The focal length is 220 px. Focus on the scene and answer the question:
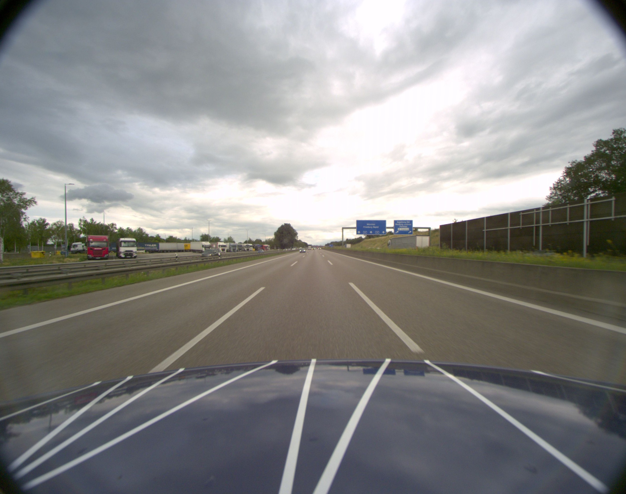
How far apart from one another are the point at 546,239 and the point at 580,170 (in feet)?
163

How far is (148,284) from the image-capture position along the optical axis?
1119 centimetres

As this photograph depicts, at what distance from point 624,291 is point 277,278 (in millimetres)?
11194

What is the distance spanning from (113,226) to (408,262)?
7866 cm

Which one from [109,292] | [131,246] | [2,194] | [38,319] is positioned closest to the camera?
[38,319]

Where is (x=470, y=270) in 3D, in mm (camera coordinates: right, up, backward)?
(5848, -786, -8224)

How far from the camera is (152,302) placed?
7309mm

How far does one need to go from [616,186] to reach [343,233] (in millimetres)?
66438

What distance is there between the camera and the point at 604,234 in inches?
950

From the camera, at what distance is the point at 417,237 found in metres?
41.3

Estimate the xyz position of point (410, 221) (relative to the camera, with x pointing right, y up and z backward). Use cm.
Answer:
(2813, 828, -6405)

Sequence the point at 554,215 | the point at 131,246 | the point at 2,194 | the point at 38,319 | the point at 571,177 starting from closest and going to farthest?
the point at 38,319 < the point at 2,194 < the point at 554,215 < the point at 131,246 < the point at 571,177

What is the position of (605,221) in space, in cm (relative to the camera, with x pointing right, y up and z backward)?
(3183, 311, -2404)

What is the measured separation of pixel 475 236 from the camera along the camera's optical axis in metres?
43.7

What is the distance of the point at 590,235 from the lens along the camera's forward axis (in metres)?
25.4

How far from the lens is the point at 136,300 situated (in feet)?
24.7

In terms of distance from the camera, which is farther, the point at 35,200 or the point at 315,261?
the point at 35,200

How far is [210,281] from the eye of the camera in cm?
1151

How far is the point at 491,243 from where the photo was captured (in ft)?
130

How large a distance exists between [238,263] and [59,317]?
1939 cm

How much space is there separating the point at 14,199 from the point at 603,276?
44965 millimetres

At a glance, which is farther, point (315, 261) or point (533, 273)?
point (315, 261)
